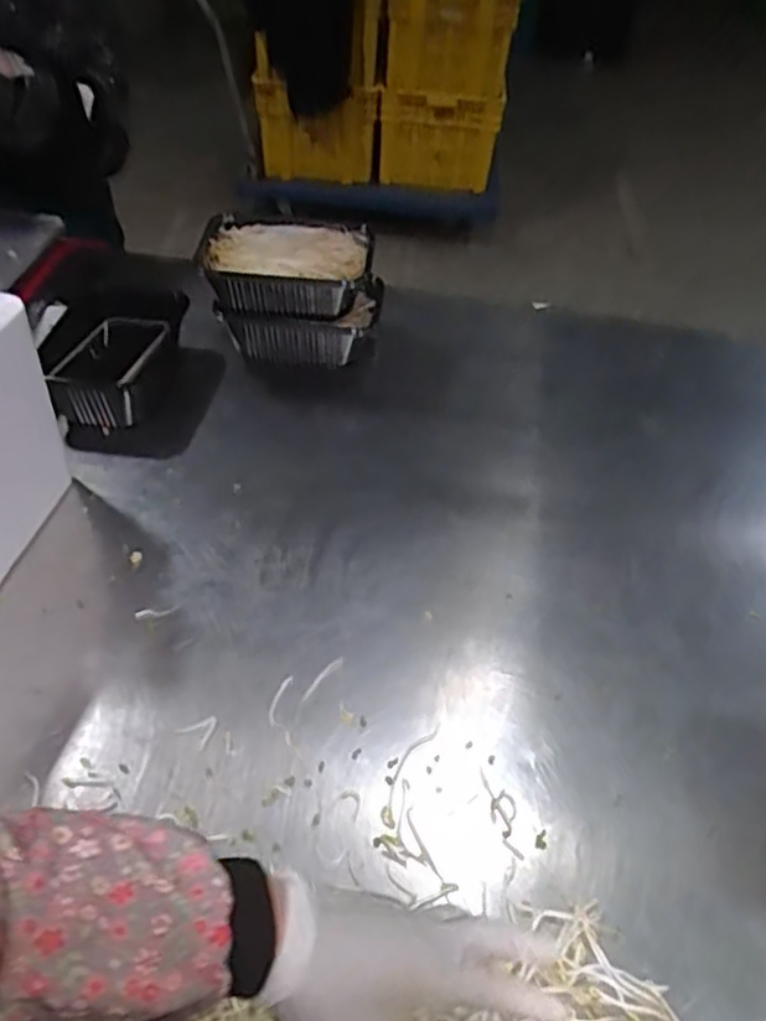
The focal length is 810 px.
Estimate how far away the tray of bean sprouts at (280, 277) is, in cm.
90.3
